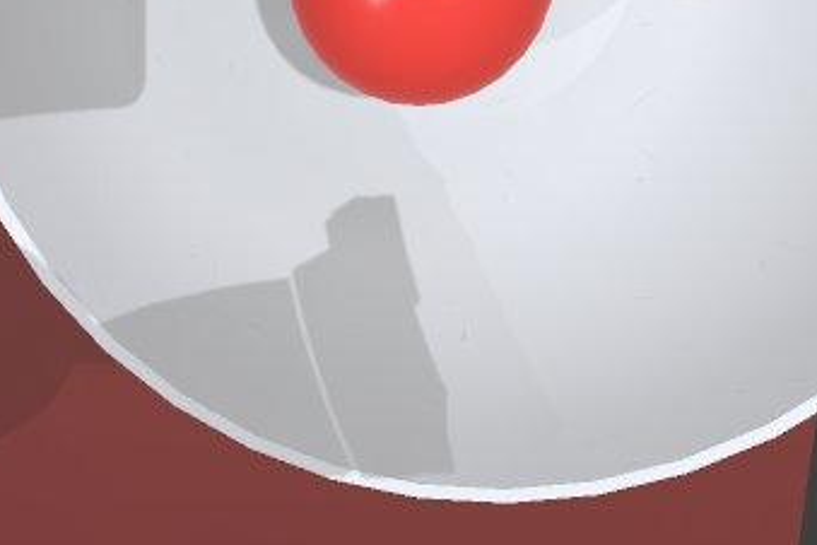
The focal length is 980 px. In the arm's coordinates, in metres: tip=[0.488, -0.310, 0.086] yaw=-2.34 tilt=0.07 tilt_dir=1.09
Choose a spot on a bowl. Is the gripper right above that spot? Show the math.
Bowl: pixel (572, 220)
Going straight down, the gripper lands at: (373, 132)
Offset right in the image: about 0.049 m
Offset up in the image: about -0.019 m
Image right, in the arm's axes = (cos(yaw), sin(yaw)) = (cos(-2.34), sin(-2.34)) = (-0.696, -0.718)
Image up, in the arm's axes = (-sin(yaw), cos(yaw)) = (0.718, -0.696)
Move = offset right * image right + offset up * image up = 0.049 * (-0.696, -0.718) + (-0.019) * (0.718, -0.696) = (-0.048, -0.022) m
Target = tip + move = (0.488, -0.310) + (-0.048, -0.022) = (0.440, -0.332) m
Length of the move = sqrt((-0.048)^2 + (-0.022)^2) = 0.053 m
Lined up (within 0.02 m)? 0.053 >= 0.02, so no
